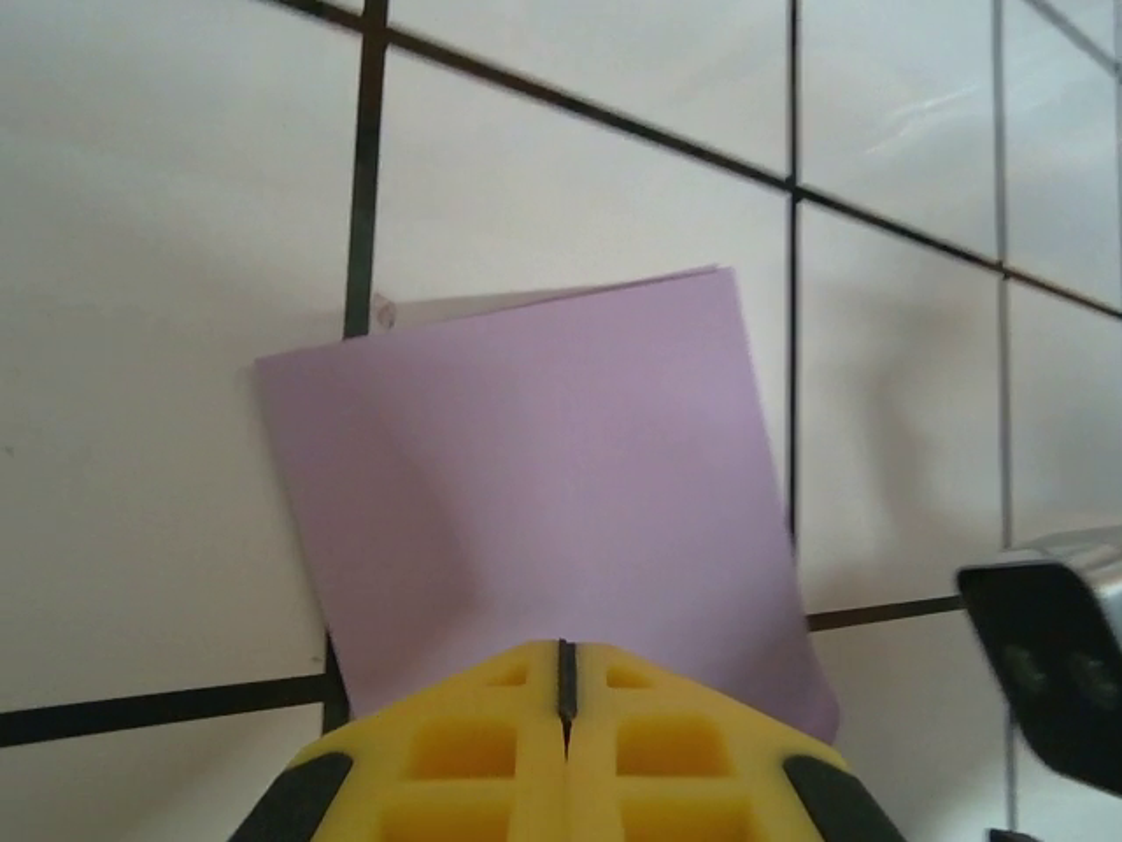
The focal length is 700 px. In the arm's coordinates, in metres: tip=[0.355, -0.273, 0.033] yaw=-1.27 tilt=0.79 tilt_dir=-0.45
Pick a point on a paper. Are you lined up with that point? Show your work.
Paper: at (526, 492)
Spot straight below the gripper: (485, 645)
Gap right in the picture: about 0.008 m
Gap up in the picture: about 0.025 m
Picture right, in the arm's axes = (cos(yaw), sin(yaw)) = (cos(-1.27), sin(-1.27)) = (0.296, -0.955)
Picture up, in the arm's axes = (-sin(yaw), cos(yaw)) = (0.955, 0.296)
Move = gap right * picture right + gap up * picture up = 0.008 * (0.296, -0.955) + 0.025 * (0.955, 0.296) = (0.026, 0.000) m
Target = tip + move = (0.355, -0.273) + (0.026, 0.000) = (0.381, -0.273) m
Length of the move = sqrt(0.026^2 + 0.000^2) = 0.026 m
Lined up (within 0.02 m)? 0.026 >= 0.02, so no
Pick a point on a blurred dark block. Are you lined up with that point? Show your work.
Blurred dark block: at (1052, 667)
Spot straight below the gripper: (485, 645)
Gap right in the picture: about 0.091 m
Gap up in the picture: about -0.007 m
Picture right, in the arm's axes = (cos(yaw), sin(yaw)) = (cos(-1.27), sin(-1.27)) = (0.296, -0.955)
Picture up, in the arm's axes = (-sin(yaw), cos(yaw)) = (0.955, 0.296)
Move = gap right * picture right + gap up * picture up = 0.091 * (0.296, -0.955) + (-0.007) * (0.955, 0.296) = (0.020, -0.089) m
Target = tip + move = (0.355, -0.273) + (0.020, -0.089) = (0.375, -0.362) m
Length of the move = sqrt(0.020^2 + (-0.089)^2) = 0.091 m
Lined up (within 0.02 m)? 0.091 >= 0.02, so no
